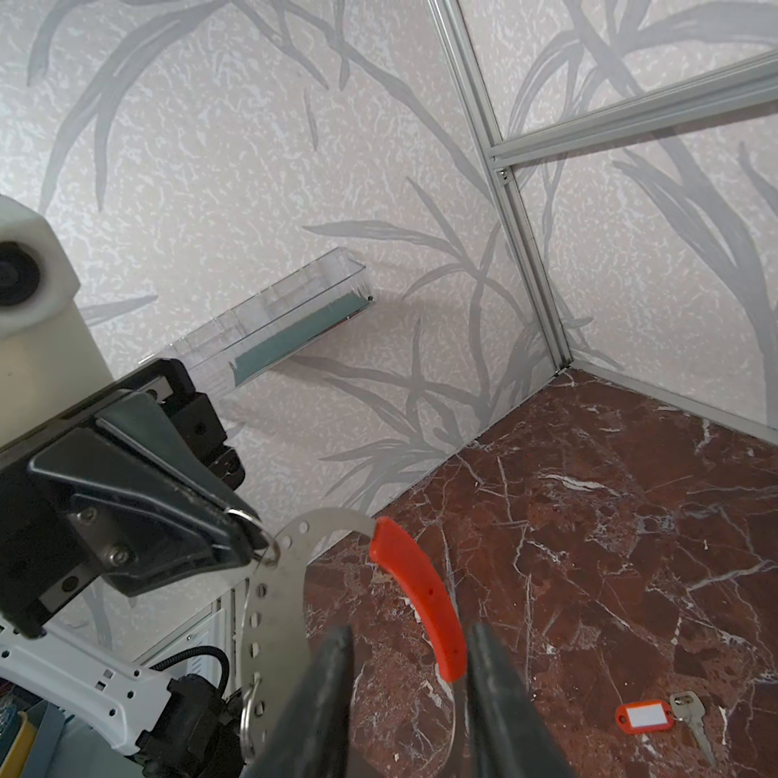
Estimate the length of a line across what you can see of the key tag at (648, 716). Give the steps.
Actual size ~ 4.9 cm
Endpoints: (616, 721), (673, 713)
Size in the image = sqrt((673 - 616)**2 + (721 - 713)**2) = 58 px
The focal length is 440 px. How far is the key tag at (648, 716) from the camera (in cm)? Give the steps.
Depth = focal length * actual size / size in the image = 440 * 4.9 / 58 = 37.2 cm
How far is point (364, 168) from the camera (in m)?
0.693
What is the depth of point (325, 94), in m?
0.645
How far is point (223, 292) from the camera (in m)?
0.675
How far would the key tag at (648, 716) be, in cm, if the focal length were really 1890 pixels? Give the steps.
Depth = focal length * actual size / size in the image = 1890 * 4.9 / 58 = 159.7 cm
